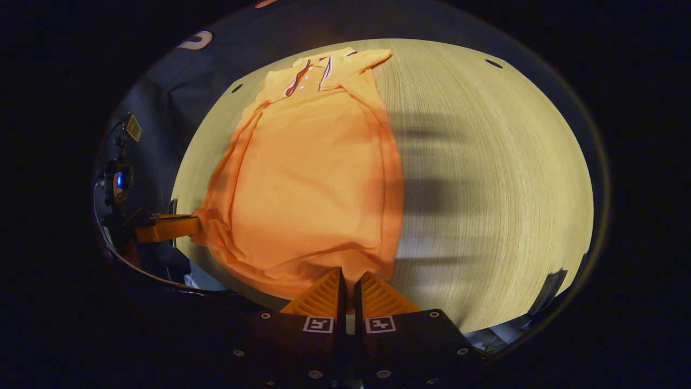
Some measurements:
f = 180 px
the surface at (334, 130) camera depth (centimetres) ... 19.3
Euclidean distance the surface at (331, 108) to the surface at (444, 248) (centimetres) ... 23.1
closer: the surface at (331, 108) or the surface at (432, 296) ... surface at (432, 296)
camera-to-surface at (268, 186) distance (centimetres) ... 20.1
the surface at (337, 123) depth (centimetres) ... 19.5
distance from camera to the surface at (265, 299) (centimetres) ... 18.2
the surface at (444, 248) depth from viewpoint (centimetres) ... 13.3
